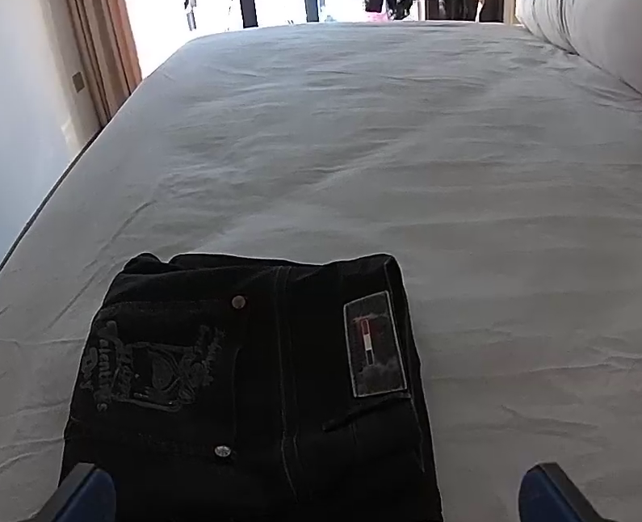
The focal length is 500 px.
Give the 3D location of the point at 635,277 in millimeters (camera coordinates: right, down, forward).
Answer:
(338, 9, 461)

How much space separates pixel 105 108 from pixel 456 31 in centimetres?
183.9

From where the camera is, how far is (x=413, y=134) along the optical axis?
28.85 inches

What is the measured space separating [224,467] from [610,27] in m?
1.018

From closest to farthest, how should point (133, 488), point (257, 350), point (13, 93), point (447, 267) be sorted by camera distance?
point (133, 488), point (257, 350), point (447, 267), point (13, 93)

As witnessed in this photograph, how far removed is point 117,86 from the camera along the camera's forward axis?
2.332 m

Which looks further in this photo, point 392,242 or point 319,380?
point 392,242

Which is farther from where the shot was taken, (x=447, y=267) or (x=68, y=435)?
(x=447, y=267)

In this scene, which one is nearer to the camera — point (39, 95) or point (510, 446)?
point (510, 446)

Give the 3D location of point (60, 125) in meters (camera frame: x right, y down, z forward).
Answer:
(-1.222, -0.672, 2.083)

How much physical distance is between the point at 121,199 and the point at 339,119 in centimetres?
36.8

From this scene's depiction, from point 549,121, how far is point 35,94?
1970 millimetres

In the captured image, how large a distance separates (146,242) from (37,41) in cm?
184.4

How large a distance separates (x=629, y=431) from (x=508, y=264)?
21.2 centimetres

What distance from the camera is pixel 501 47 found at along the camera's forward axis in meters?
1.242

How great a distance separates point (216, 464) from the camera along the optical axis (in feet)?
0.954

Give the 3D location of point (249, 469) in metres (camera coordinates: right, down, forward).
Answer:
(-0.045, 0.129, 0.290)

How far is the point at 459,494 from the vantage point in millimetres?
287

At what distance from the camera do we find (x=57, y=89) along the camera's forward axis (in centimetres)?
198.6

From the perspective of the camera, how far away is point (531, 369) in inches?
14.55

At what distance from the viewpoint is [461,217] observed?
0.548 m

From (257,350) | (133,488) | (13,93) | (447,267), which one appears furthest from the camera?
(13,93)

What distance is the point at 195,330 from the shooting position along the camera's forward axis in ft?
1.184
